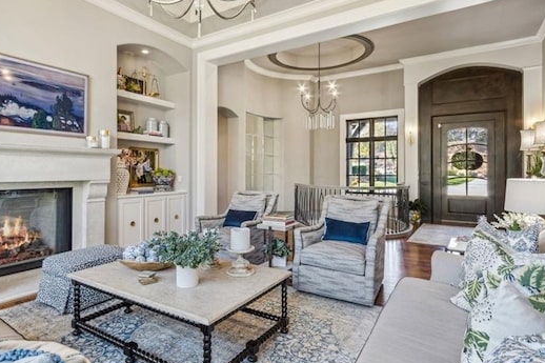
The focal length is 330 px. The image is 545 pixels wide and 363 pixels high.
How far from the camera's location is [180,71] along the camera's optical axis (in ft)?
17.6

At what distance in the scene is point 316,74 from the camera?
869 cm

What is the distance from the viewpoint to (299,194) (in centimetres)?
715

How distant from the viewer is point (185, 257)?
2.06 meters

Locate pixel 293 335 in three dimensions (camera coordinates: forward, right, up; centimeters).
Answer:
(250, 15, -114)

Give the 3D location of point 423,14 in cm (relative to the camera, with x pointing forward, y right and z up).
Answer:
(377, 168, 188)

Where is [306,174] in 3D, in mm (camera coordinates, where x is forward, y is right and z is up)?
(9004, 901, 205)

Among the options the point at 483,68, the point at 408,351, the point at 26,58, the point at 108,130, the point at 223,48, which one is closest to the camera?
the point at 408,351

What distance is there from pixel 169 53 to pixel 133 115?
1.12 metres

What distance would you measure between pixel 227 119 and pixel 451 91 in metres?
5.03

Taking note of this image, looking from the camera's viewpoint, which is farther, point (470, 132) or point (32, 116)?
point (470, 132)

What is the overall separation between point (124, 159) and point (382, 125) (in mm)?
6184

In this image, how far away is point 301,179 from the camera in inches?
352

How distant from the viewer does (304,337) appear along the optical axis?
248 centimetres

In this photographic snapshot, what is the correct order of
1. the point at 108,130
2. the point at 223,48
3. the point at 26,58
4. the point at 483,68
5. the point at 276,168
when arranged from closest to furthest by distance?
the point at 26,58 → the point at 108,130 → the point at 223,48 → the point at 483,68 → the point at 276,168

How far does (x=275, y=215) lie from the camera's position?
3884mm

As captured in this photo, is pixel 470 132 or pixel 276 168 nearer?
pixel 470 132

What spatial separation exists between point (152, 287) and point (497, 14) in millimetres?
6290

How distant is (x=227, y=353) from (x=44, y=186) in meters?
2.93

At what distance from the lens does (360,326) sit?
2699mm

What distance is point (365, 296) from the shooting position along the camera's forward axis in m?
3.06

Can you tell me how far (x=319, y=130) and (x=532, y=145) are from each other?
15.7ft
